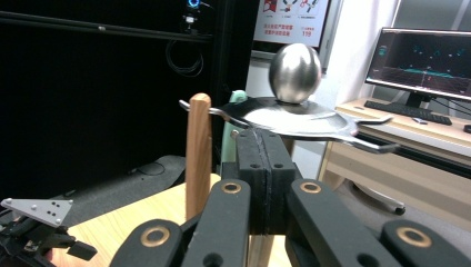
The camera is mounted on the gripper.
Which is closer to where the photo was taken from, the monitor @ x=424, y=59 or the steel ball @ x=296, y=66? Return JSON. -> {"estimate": "steel ball"}
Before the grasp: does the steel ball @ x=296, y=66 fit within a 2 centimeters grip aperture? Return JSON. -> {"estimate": false}
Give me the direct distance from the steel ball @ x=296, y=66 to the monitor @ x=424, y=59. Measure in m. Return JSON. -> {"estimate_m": 1.712}
